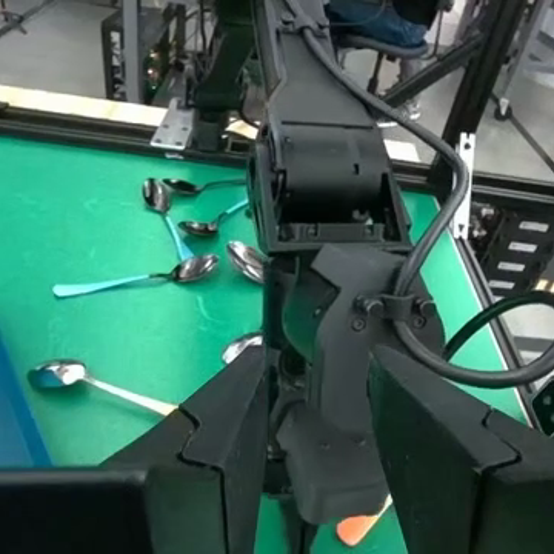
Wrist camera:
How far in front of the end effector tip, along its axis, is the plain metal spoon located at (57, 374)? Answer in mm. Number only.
266

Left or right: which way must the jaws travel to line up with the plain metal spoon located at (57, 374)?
left

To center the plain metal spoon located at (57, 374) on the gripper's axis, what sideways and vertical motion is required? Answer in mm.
left: 191, then down: 159

